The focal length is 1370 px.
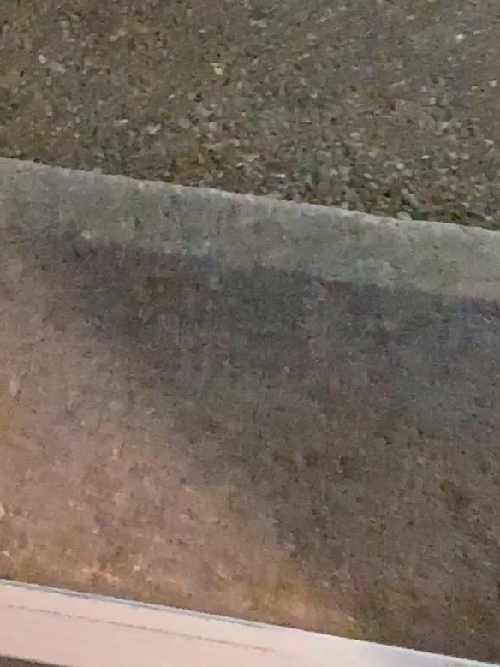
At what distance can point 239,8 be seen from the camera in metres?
1.80

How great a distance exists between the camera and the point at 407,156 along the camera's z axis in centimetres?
170

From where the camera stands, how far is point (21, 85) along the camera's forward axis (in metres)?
1.72

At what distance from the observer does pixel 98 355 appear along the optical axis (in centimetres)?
139

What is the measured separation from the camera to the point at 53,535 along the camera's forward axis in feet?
4.21

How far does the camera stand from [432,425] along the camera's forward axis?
136 cm

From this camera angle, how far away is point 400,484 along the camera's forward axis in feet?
4.36

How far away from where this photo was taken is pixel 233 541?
4.23 ft

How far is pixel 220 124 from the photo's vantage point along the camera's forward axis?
5.57 ft
